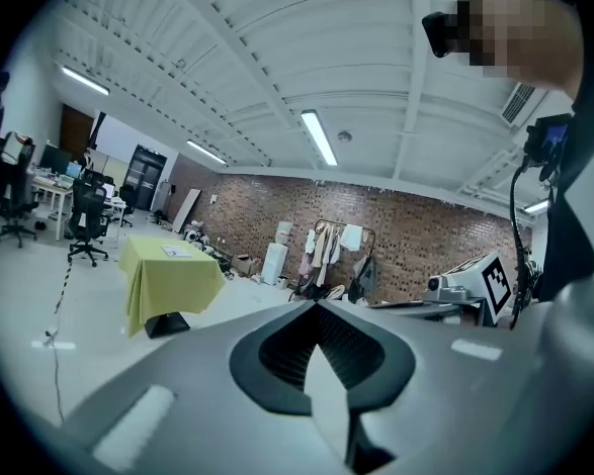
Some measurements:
### Say the depth of point <247, 282>.
(A) 2.92 m (B) 6.67 m (C) 4.41 m
A

### i need the depth for point <274, 230>
(A) 3.56 m (B) 1.69 m (C) 7.47 m
A

### Calculate the distance from point <277, 227> to point <216, 289>.
(A) 3.05 m (B) 2.11 m (C) 1.46 m (D) 4.41 m
B

### Point <247, 282> and point <211, 191>: distance?
(A) 3.71 m (B) 0.90 m (C) 1.83 m (D) 0.45 m
A

### Range to point <216, 289>?
(A) 4.45 m (B) 1.31 m (C) 8.21 m (D) 2.42 m
B

